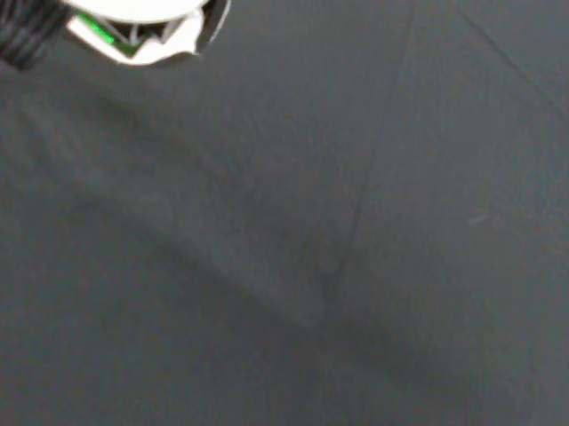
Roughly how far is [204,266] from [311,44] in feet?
0.715

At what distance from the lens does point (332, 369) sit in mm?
356

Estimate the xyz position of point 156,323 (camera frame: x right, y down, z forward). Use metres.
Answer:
(-0.071, 0.060, 0.298)

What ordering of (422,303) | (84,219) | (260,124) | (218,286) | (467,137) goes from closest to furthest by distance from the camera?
(84,219)
(218,286)
(260,124)
(422,303)
(467,137)

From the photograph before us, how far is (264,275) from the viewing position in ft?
1.141

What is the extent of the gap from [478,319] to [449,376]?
0.218 ft

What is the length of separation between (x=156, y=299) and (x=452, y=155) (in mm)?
326

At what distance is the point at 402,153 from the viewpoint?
46.8 cm

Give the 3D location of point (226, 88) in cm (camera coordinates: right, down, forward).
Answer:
(-4.2, -8.7, 37.7)

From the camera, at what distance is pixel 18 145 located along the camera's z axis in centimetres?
28.4

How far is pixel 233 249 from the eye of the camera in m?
0.340

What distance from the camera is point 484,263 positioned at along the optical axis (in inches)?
19.19

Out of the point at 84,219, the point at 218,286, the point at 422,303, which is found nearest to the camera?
the point at 84,219

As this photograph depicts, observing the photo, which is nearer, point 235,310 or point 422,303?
point 235,310

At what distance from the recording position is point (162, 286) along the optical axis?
1.005 ft

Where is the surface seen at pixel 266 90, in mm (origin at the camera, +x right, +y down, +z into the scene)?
(-15, -90, 398)

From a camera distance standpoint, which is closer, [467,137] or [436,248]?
[436,248]

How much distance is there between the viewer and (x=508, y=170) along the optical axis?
56.0 cm

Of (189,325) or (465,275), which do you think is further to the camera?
(465,275)

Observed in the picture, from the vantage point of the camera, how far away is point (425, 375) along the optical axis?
0.403 meters

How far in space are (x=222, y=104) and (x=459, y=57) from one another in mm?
313

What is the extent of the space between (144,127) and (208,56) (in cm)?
8.0

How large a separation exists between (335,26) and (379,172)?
13.4cm
